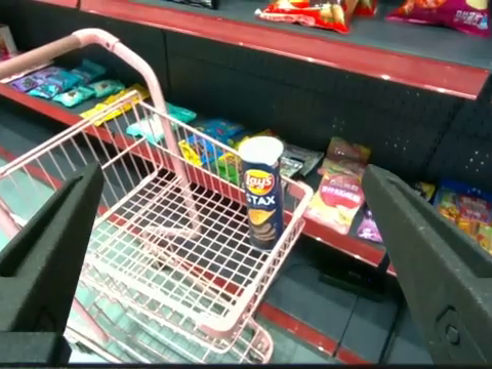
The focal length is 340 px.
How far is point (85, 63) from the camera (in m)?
1.326
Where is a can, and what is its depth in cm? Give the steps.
Position in the image: (260, 206)
Endpoints: (245, 193), (283, 192)
Size in pixels = sqrt((283 - 245)^2 + (193 - 192)^2) = 38 px
Real size ≈ 6.0 cm
Depth = focal length * real size / size in pixels = 340 * 6.0 / 38 = 53.7 cm
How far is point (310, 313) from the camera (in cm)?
104.3
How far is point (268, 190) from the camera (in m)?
0.527
